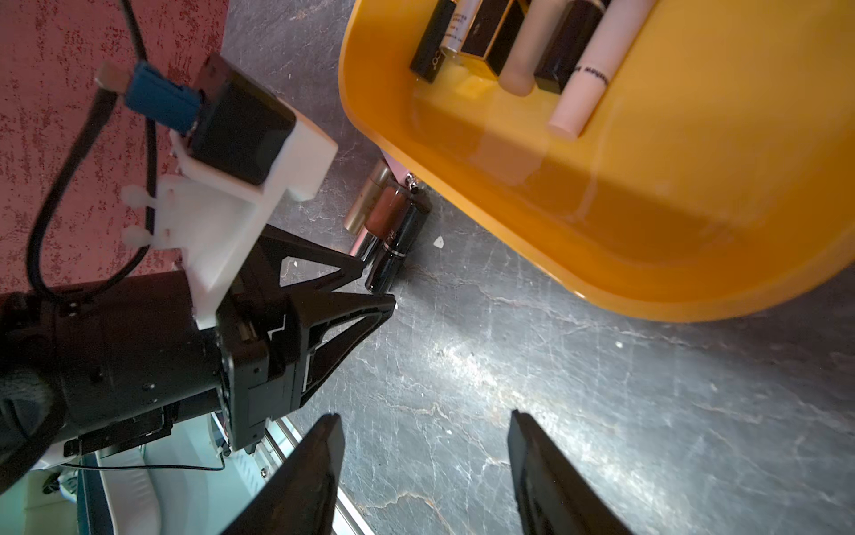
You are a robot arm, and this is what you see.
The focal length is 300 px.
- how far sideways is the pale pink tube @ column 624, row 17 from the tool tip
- 9.7 cm to the right
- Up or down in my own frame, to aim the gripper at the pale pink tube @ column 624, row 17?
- up
